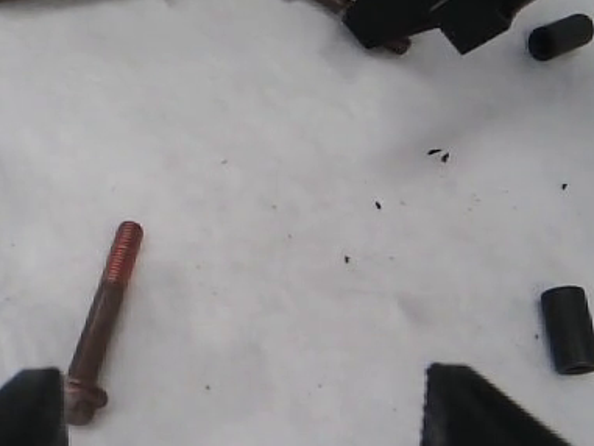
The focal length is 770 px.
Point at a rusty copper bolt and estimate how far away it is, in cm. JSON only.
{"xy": [86, 398], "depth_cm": 24.0}
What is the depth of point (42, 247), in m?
0.272
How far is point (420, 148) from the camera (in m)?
0.353
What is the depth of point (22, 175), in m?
0.282
